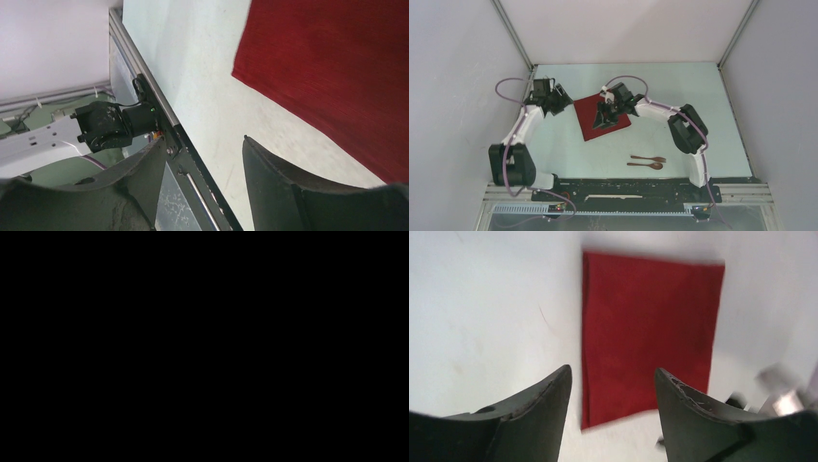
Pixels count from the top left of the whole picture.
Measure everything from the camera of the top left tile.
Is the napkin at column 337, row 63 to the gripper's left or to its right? Right
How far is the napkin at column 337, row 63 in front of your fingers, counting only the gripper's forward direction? 4.2 centimeters
